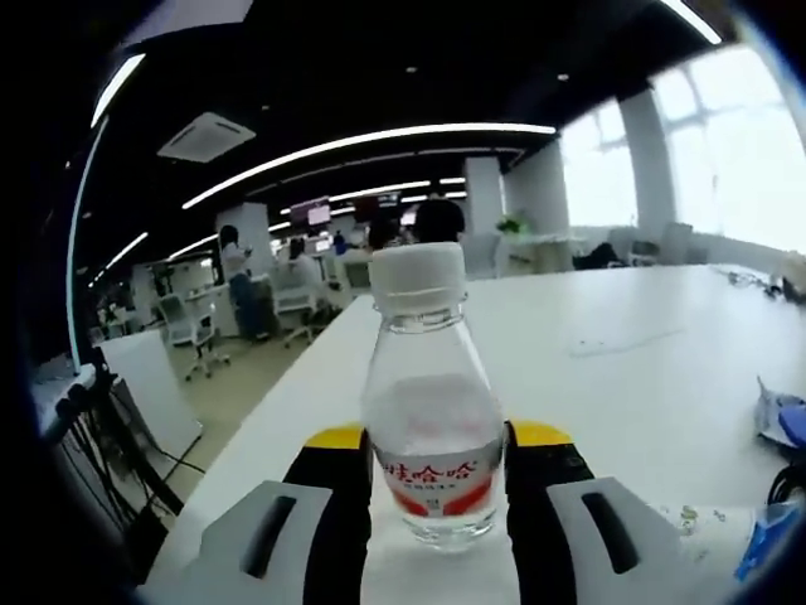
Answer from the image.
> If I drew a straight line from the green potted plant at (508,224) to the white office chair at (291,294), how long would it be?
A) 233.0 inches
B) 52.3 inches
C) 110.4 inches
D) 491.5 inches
C)
